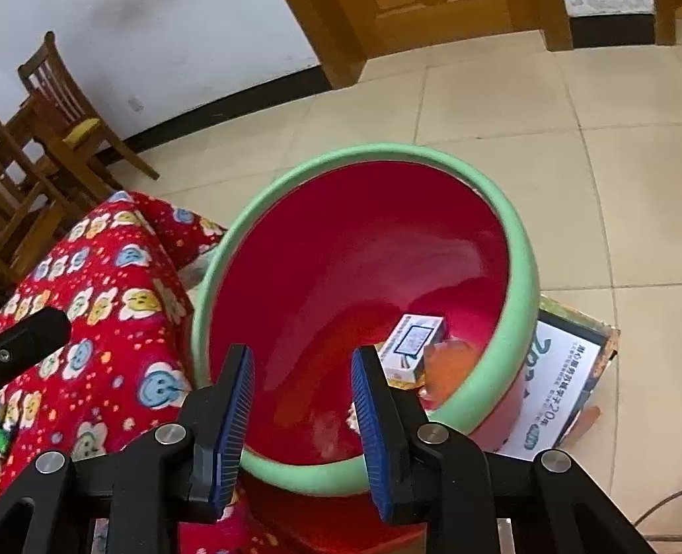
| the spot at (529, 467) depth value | 7 centimetres |
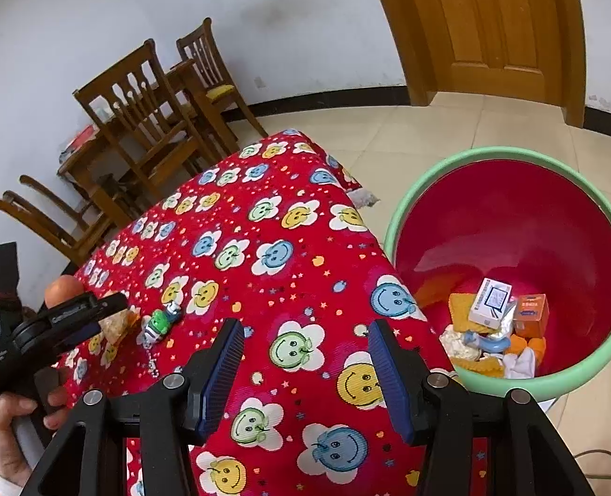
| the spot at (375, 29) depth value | 117 centimetres |
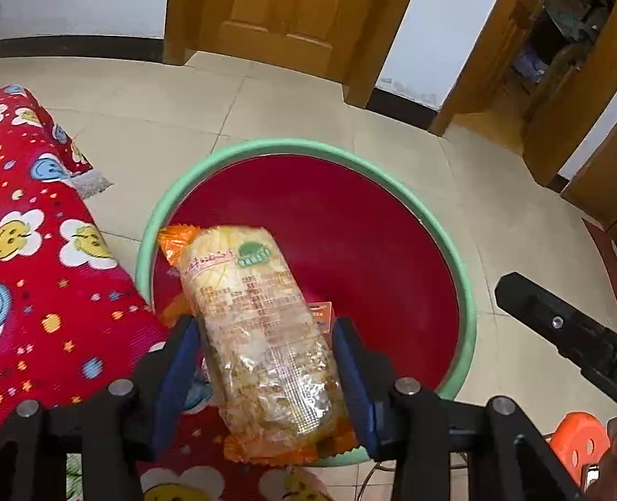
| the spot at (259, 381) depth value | 10 centimetres |
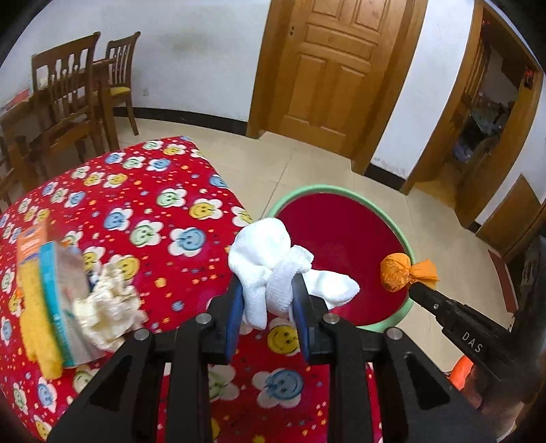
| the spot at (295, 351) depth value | 15 centimetres |
